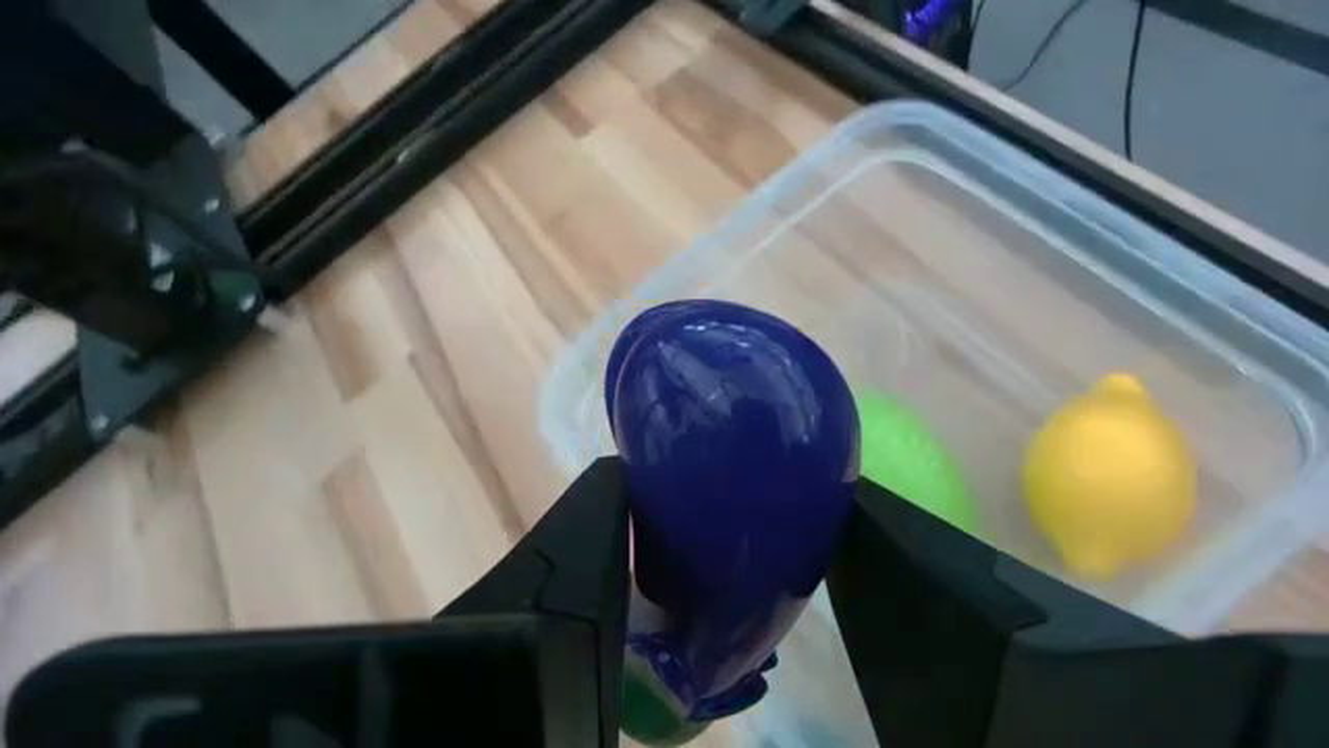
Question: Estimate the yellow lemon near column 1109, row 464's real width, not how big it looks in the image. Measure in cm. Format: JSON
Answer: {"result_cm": 4.5}

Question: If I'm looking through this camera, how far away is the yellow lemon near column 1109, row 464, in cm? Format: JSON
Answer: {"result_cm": 18.9}

